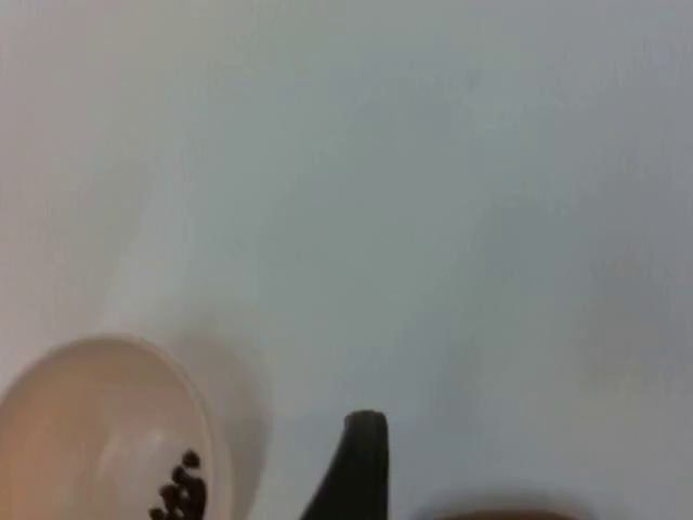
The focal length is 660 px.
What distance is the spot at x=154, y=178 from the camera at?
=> 0.440 meters
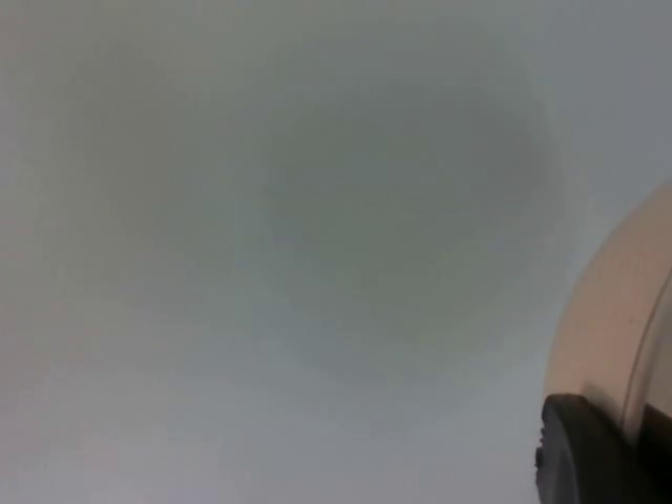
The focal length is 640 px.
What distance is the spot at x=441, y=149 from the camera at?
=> 0.319 meters
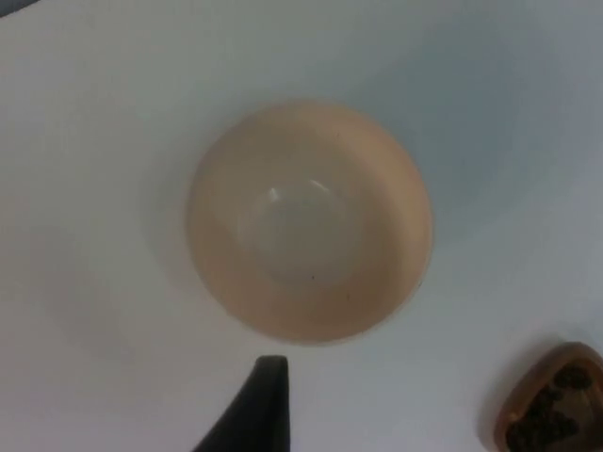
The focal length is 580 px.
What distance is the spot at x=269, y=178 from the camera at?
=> 0.387 meters
